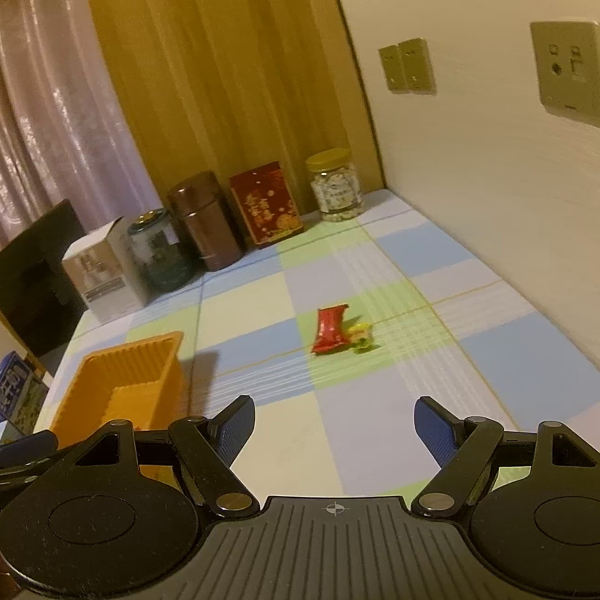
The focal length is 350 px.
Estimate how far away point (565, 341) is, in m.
0.333
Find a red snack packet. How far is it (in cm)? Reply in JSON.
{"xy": [329, 338], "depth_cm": 42.2}
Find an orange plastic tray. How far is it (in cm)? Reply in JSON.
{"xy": [136, 380], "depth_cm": 47.7}
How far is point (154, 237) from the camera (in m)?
0.620
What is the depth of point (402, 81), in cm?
46.8
